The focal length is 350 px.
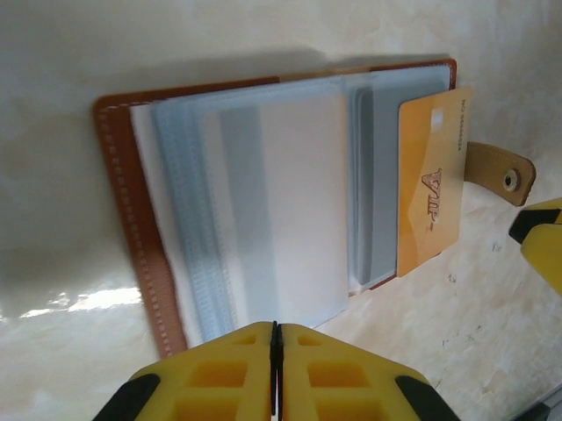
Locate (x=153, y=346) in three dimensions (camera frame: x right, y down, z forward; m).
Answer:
(-0.044, 0.048, 0.123)

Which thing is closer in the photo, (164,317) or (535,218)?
(164,317)

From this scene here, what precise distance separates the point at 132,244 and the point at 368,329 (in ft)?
0.45

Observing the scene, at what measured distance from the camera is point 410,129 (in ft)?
0.48

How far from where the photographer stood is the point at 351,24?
0.13m

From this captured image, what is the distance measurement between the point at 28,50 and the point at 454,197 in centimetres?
18.9

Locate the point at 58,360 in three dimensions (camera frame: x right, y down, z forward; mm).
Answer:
(-68, 46, 107)

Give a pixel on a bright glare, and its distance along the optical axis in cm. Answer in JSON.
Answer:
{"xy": [78, 301], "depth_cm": 10.5}

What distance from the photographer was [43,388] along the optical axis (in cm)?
10.7

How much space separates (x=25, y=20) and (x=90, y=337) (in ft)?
0.30

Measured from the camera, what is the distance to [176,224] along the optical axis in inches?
4.09

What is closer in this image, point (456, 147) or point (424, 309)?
point (456, 147)

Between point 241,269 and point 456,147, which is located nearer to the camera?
point 241,269

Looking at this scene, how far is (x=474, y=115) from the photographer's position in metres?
0.19

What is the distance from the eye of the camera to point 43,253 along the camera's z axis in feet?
0.32

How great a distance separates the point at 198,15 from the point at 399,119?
0.09 metres

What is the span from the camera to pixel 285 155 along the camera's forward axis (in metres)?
0.12

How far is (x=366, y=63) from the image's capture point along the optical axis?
0.453 feet
